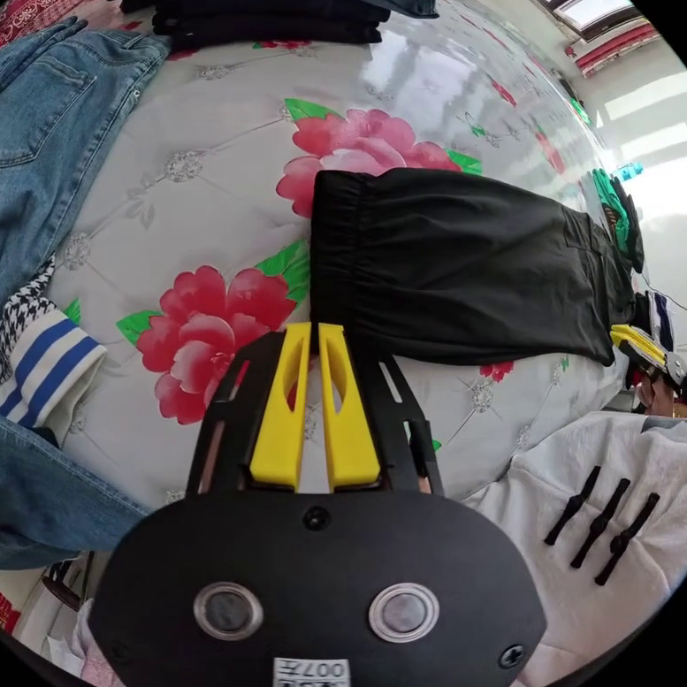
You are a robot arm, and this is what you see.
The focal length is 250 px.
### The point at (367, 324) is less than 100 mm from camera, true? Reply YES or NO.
NO.

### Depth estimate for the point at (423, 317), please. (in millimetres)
213

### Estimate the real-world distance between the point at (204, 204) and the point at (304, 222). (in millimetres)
82

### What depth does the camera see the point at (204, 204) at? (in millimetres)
155

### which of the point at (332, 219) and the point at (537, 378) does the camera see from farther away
point at (537, 378)

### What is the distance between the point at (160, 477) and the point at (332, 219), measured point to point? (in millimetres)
251

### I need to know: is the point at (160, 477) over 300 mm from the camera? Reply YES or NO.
NO.

